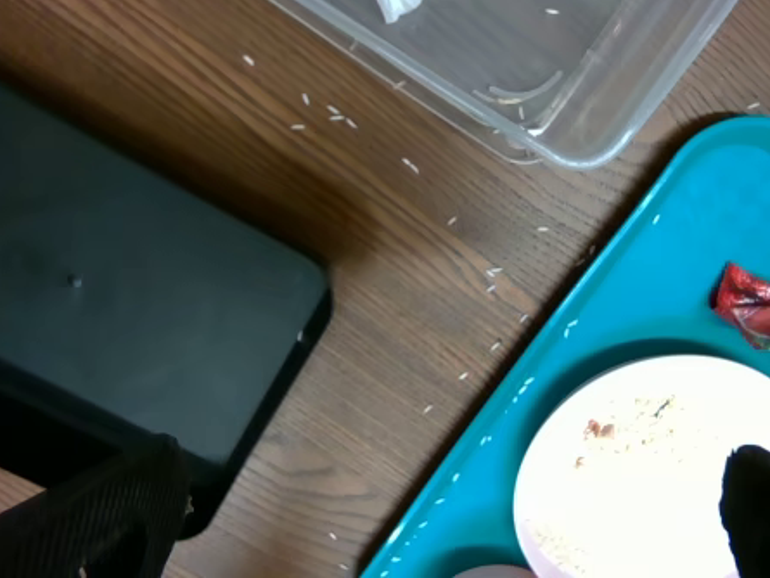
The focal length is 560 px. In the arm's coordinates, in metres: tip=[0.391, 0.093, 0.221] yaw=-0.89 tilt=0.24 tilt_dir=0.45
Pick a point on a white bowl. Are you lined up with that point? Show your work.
White bowl: pixel (630, 499)
Spot straight below the gripper: (434, 238)
Gap right in the image ~ 0.122 m
Gap up in the image ~ -0.164 m
Image right, in the arm's axes = (cos(yaw), sin(yaw)) = (cos(-0.89), sin(-0.89)) = (0.629, -0.777)
Image up, in the arm's axes = (-sin(yaw), cos(yaw)) = (0.777, 0.629)
Move = gap right * image right + gap up * image up = 0.122 * (0.629, -0.777) + (-0.164) * (0.777, 0.629) = (-0.051, -0.198) m
Target = tip + move = (0.391, 0.093) + (-0.051, -0.198) = (0.340, -0.105) m
Distance to move = sqrt((-0.051)**2 + (-0.198)**2) = 0.204 m
Lined up (within 0.02 m)? 0.204 >= 0.02, so no
